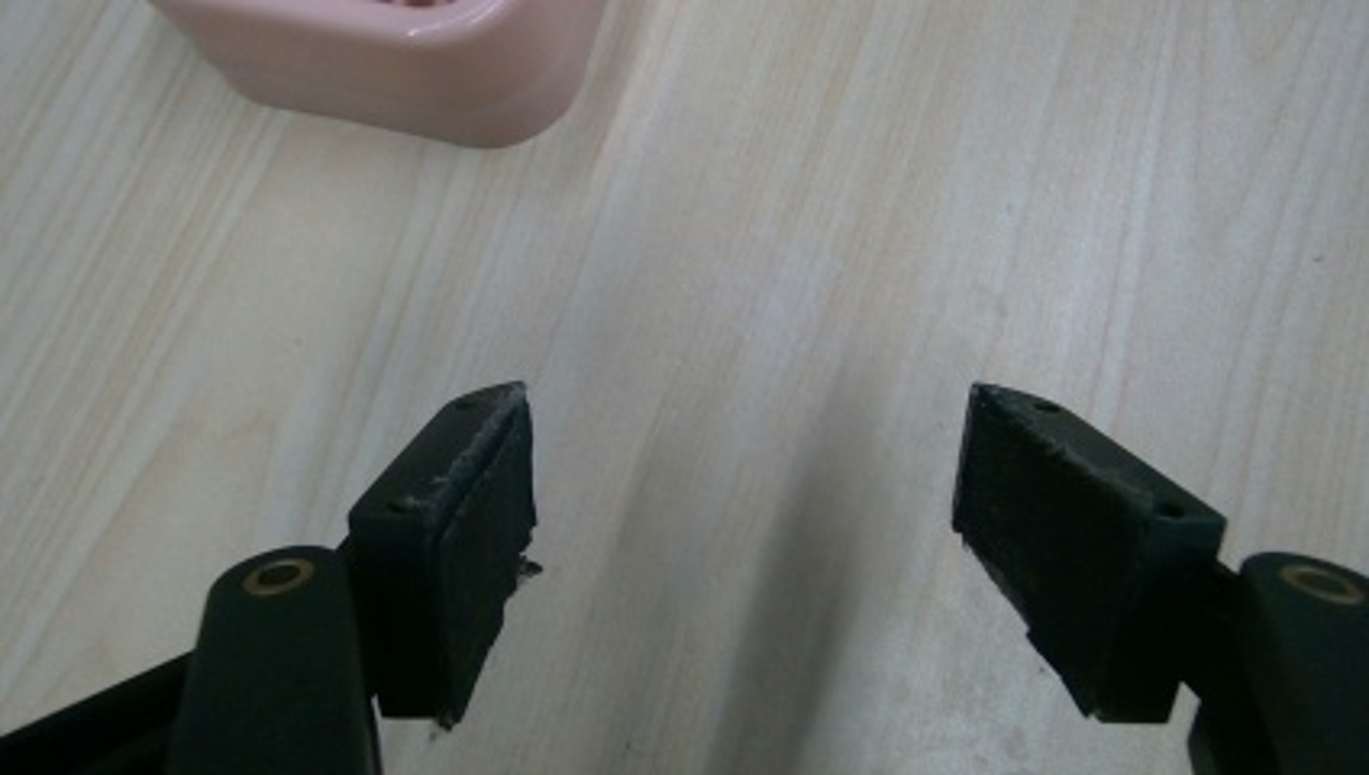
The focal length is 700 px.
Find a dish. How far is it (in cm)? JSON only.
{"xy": [401, 62], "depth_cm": 12.6}
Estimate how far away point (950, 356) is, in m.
0.137
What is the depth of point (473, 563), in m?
0.076
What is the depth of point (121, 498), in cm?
14.0
